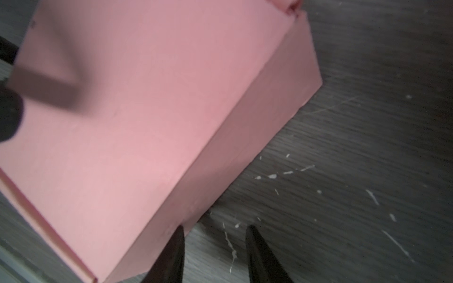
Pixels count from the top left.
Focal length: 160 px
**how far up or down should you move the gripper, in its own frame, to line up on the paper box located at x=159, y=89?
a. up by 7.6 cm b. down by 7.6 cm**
a

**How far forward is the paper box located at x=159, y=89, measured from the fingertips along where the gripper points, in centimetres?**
0.6 cm

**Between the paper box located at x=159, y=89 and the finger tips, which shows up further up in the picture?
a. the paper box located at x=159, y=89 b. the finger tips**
a

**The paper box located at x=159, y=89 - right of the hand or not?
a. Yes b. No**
b

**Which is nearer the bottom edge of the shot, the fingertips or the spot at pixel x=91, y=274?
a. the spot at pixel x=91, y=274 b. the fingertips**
a

